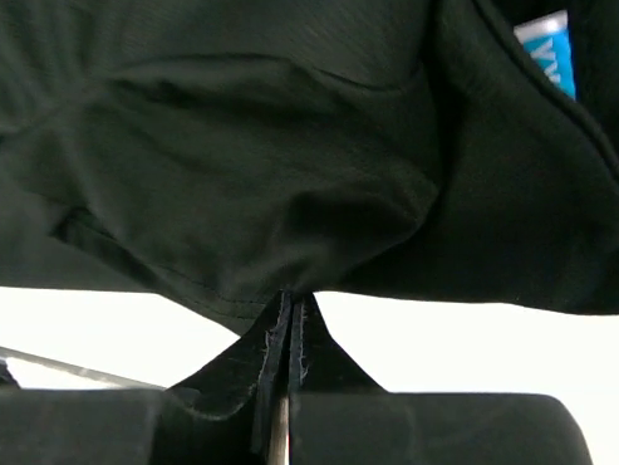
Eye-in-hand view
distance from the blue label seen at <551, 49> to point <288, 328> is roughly 8.3 cm
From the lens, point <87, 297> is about 28.1 cm away.
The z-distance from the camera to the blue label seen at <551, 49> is 10.4 cm.
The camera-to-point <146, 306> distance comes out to 25.6 cm.
